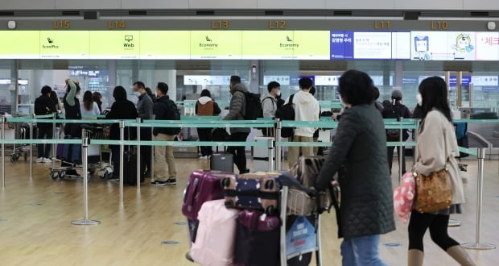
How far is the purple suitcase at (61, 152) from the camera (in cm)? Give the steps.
Edge pixels: (62, 143), (62, 159)
Actual size ~ 27.1 cm
Size in the image = 159 - 143 = 16 px
Focal length ~ 700 px
Distance from the camera = focal length * actual size / size in the image = 700 * 27.1 / 16 = 1185.6 cm
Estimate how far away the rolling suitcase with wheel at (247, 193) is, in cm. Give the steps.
Edge pixels: (222, 187), (281, 187)
Actual size ~ 33.5 cm
Size in the image = 281 - 222 = 59 px
Distance from the camera = focal length * actual size / size in the image = 700 * 33.5 / 59 = 397.5 cm
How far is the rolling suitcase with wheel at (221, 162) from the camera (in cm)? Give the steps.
Edge pixels: (209, 162), (233, 162)
Actual size ~ 34.8 cm
Size in the image = 233 - 209 = 24 px
Distance from the camera = focal length * actual size / size in the image = 700 * 34.8 / 24 = 1015.0 cm
